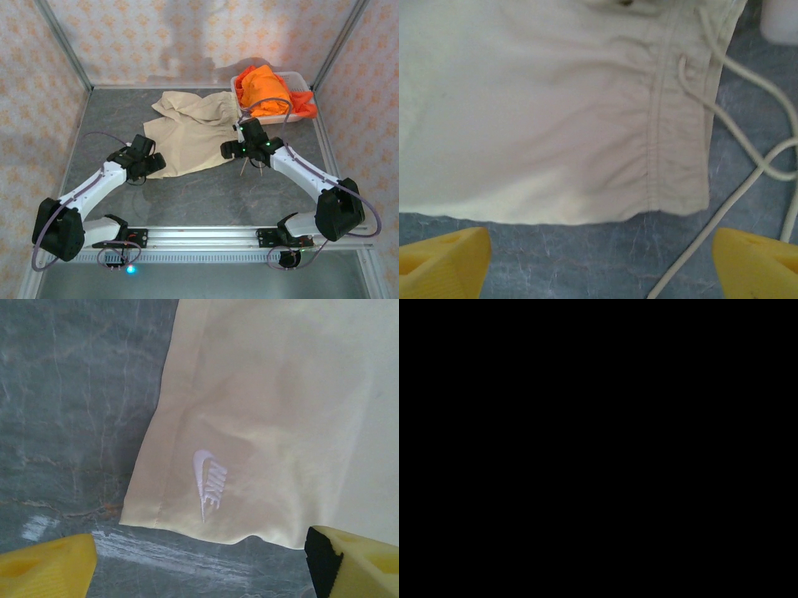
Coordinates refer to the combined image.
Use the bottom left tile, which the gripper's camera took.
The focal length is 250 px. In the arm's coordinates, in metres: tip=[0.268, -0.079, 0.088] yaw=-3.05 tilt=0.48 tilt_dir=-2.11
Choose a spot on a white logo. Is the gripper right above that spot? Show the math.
White logo: pixel (209, 482)
Spot straight below the gripper: (173, 500)
Gap right in the picture ≈ 0.026 m
Gap up in the picture ≈ 0.007 m
Picture right, in the arm's axes = (cos(yaw), sin(yaw)) = (cos(-3.05), sin(-3.05)) = (-0.996, -0.091)
Picture up, in the arm's axes = (-sin(yaw), cos(yaw)) = (0.091, -0.996)
Move = gap right × picture right + gap up × picture up = 0.026 × (-0.996, -0.091) + 0.007 × (0.091, -0.996) = (-0.025, -0.009) m
Target = tip + move = (0.268, -0.079) + (-0.025, -0.009) = (0.243, -0.088) m
Distance to move = √((-0.025)² + (-0.009)²) = 0.027 m
Lined up (within 0.02 m)? 0.027 ≥ 0.02, so no
